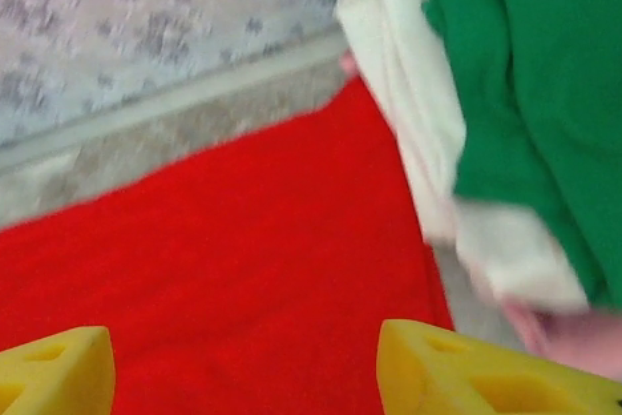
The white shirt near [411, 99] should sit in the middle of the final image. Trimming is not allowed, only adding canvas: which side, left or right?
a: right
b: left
a: right
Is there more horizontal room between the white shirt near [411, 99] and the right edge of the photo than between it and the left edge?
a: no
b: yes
a: no
